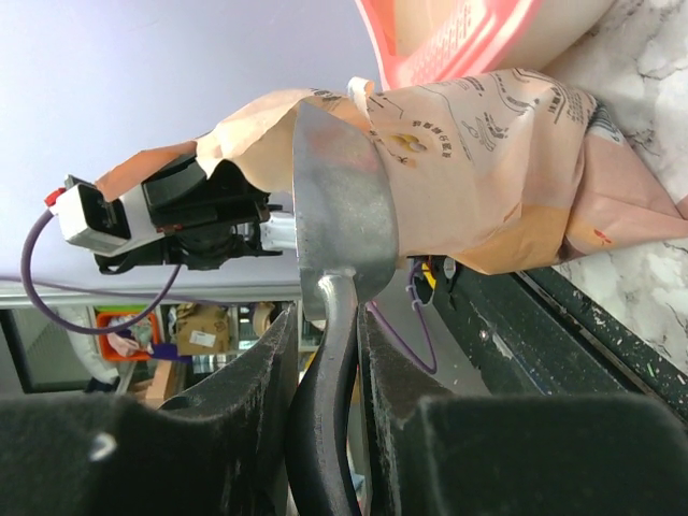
**Quick check: how far is the spot at pixel (126,338) from the spot at pixel (642,297) in inches? Use a full sentence.**
The real-world distance between the spot at pixel (126,338) and the spot at pixel (642,297) is approximately 105.2 inches.

**Quick check: how far is the spot at pixel (235,260) from the spot at pixel (669,237) in inches? Use a full sentence.**
The real-world distance between the spot at pixel (235,260) and the spot at pixel (669,237) is approximately 28.0 inches.

**Quick check: how far is the spot at pixel (571,255) from the spot at pixel (67,376) in inches? Use a full sentence.**
The real-world distance between the spot at pixel (571,255) and the spot at pixel (67,376) is approximately 141.9 inches.

**Tell me if the spot at pixel (202,131) is farther away than the spot at pixel (126,338).**
no

**Depth estimate for the spot at pixel (235,260), please. Measure in inches. Use a full sentence.**
Measured from the camera, the spot at pixel (235,260) is 32.5 inches away.

